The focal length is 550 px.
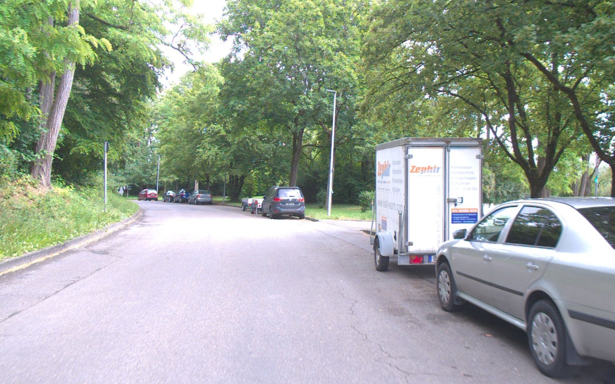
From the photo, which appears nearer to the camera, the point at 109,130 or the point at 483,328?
the point at 483,328

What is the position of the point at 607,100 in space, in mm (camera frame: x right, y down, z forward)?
(7220, -2101, 13278)

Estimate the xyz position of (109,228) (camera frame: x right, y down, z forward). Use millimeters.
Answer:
(-6300, 1111, 17708)

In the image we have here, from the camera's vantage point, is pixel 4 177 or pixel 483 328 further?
pixel 4 177

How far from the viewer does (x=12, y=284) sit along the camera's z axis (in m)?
8.54

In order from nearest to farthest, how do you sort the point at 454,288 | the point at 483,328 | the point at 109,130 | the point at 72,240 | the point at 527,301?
the point at 527,301, the point at 483,328, the point at 454,288, the point at 72,240, the point at 109,130

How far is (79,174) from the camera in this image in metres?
33.4

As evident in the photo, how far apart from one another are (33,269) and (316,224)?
45.1 feet

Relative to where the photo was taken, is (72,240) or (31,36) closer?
(31,36)

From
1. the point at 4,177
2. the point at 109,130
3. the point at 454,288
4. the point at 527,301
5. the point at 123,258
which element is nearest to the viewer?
the point at 527,301

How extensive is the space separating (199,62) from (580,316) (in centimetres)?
2243

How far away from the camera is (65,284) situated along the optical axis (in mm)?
8555

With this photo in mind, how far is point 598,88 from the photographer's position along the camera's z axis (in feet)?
52.9

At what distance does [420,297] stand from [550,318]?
3.40 meters

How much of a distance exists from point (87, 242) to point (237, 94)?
27312 millimetres

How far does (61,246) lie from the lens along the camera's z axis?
12.6 metres

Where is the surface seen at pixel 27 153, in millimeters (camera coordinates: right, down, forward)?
(-8983, -1174, 17892)

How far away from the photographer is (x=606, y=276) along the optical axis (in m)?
4.09

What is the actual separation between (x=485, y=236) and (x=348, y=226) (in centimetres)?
1447

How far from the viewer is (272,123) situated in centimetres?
3947

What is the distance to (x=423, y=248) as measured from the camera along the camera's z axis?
950cm

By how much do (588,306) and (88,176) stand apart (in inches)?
1309

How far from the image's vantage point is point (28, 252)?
1085 cm
